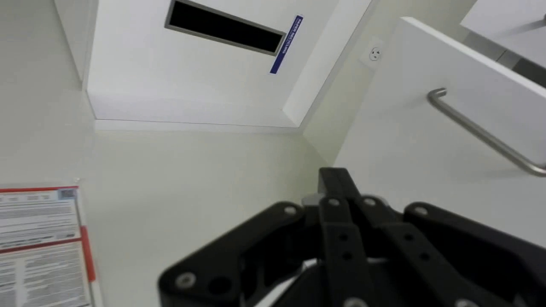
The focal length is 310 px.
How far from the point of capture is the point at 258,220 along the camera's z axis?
0.114 metres

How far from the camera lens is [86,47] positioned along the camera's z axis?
25.57 inches

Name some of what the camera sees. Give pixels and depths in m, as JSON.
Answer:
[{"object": "recycling label", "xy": [287, 44], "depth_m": 0.905}]

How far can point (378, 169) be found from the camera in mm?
547

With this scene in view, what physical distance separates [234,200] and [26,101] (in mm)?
450

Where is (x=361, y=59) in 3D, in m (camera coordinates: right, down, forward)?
(0.238, -0.265, 0.871)

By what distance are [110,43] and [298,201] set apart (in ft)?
1.783

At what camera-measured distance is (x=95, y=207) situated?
1.683ft

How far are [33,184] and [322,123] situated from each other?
0.732 meters

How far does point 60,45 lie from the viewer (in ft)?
2.603

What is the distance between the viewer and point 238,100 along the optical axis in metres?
0.962

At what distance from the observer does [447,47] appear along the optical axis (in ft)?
1.388

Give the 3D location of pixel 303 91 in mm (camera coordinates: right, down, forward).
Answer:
(89, -205, 1012)

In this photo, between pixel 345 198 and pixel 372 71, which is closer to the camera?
pixel 345 198

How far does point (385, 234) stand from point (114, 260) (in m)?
0.472

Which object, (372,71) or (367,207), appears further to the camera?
(372,71)

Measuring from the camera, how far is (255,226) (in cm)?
11.0

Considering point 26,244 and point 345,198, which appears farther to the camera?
point 26,244
